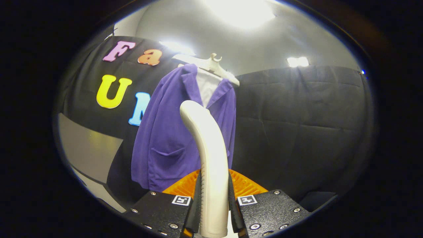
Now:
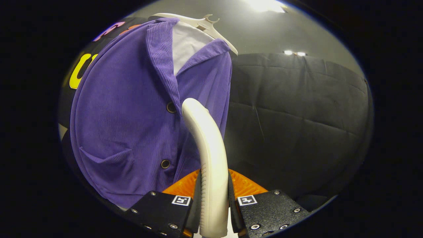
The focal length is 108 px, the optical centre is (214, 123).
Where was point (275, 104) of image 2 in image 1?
[275, 115]
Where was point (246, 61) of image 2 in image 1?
[252, 80]
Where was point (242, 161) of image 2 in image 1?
[253, 163]
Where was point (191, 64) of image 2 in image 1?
[211, 103]
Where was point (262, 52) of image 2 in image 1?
[264, 70]
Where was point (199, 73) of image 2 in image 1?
[216, 107]
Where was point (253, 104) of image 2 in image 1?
[259, 118]
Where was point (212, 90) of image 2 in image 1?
[224, 115]
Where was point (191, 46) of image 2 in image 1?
[209, 89]
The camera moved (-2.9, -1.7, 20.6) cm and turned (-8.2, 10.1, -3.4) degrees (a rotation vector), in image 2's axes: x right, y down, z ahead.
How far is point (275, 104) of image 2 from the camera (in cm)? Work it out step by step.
Same point in image 1: (275, 115)
Lens distortion: too large to triangulate
Depth ≈ 57.1 cm
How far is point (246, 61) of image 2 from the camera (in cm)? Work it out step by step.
Same point in image 1: (252, 80)
Lens distortion: too large to triangulate
Depth ≈ 79.2 cm
